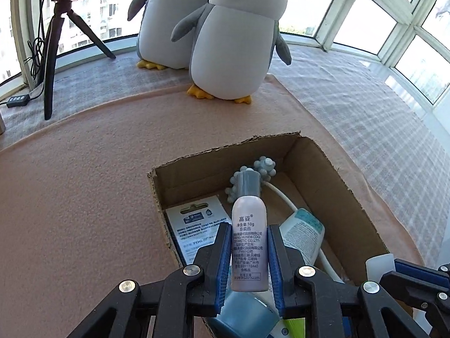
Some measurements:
How wide is the bottle at <250, 269>, for grasping purposes (inches)?
=> 0.7 in
Depth to the bottle at <250, 269>, please. In inches, please.
=> 4.0 in
From the bottle at <250, 269>, how far is the box at <306, 176> (inches)?
=> 6.4 in
What's the distance from my viewpoint to the box at <306, 176> (inches)?
=> 9.6 in
